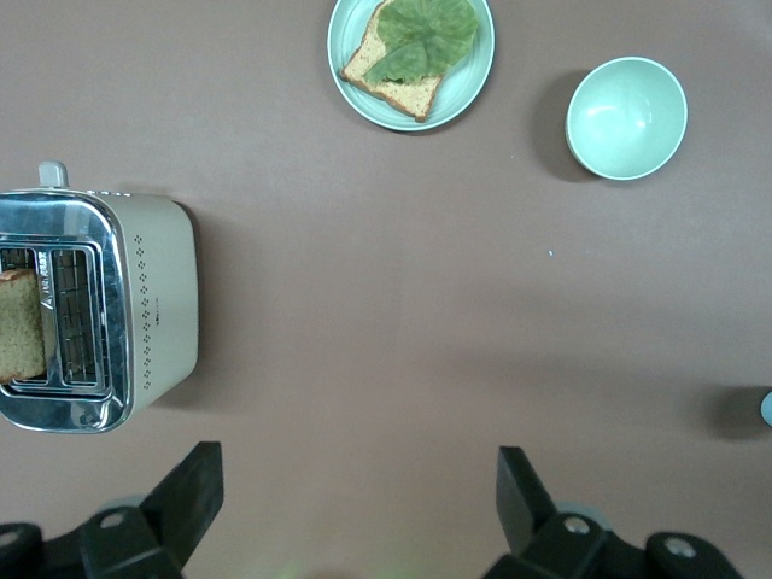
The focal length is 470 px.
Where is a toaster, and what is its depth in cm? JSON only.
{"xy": [111, 253], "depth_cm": 45.0}
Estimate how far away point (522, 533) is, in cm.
12.0
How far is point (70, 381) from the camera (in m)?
0.48
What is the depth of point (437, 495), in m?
0.67
